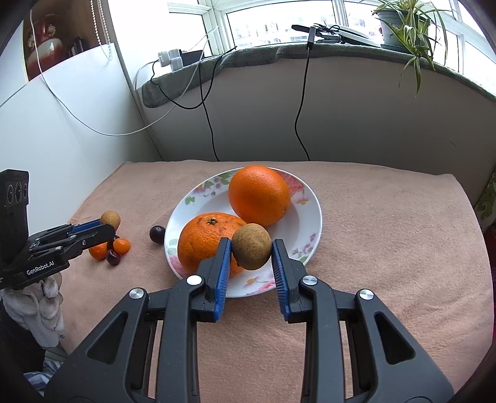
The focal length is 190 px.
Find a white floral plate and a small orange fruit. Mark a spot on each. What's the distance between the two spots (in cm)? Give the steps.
White floral plate: at (300, 228), depth ≈ 19.5 cm
Small orange fruit: at (259, 193), depth ≈ 18.9 cm
Gap in the image plane ≈ 5.7 cm
Depth gap = 19.5 − 18.9 = 0.6 cm
Distance = √(gap in the image plane² + depth gap²) = √(5.7² + 0.6²) = 5.7 cm
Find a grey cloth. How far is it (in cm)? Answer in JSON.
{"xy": [173, 84], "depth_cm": 41.5}
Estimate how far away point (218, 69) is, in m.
0.35
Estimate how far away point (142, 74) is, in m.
0.47
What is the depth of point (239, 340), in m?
0.14
